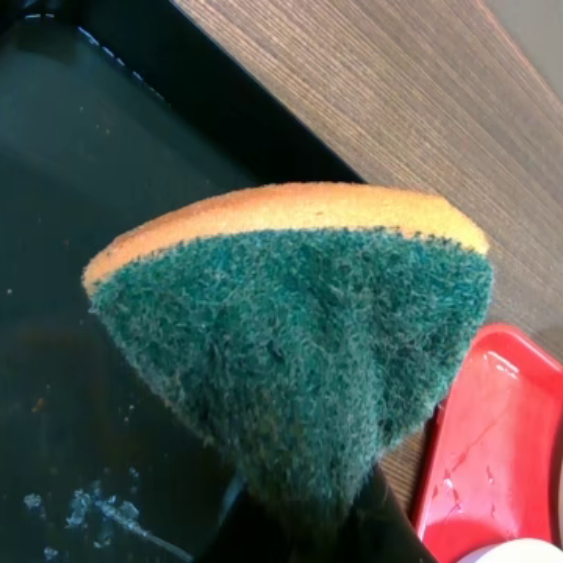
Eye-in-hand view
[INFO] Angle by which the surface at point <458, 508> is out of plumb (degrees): 89
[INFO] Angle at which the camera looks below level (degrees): 57
